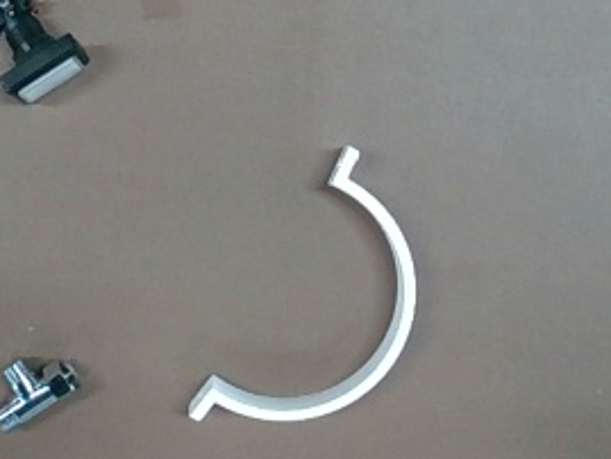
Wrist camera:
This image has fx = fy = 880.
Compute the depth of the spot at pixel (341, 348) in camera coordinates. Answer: About 22.2 inches
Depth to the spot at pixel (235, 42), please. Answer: About 21.3 inches
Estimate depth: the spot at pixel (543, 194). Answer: About 22.4 inches
